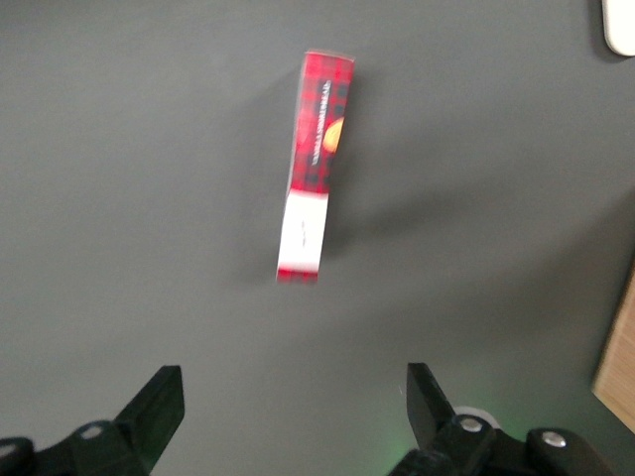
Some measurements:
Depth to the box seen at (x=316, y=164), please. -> 13.6 in
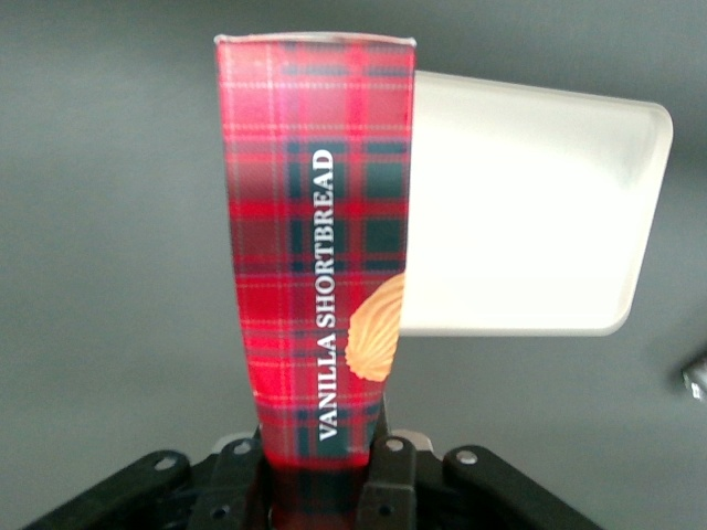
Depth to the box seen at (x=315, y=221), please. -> 3.3 in
